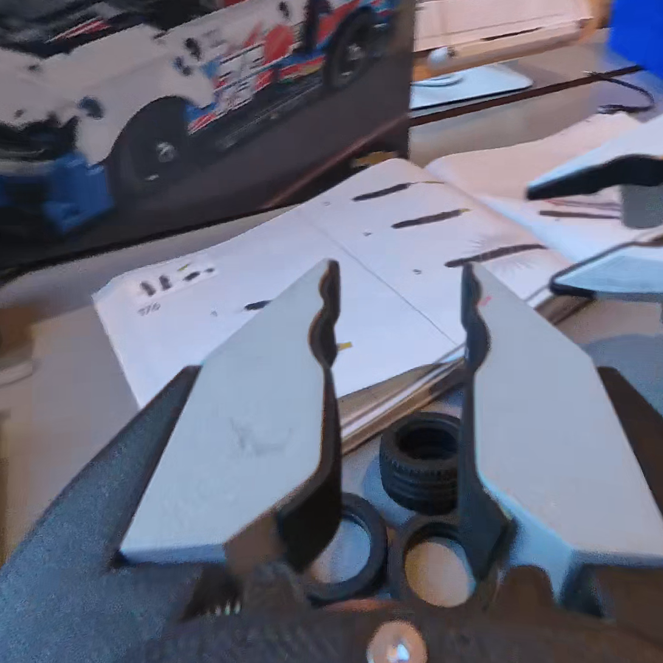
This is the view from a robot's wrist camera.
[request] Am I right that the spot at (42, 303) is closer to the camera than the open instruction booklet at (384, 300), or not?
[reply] no
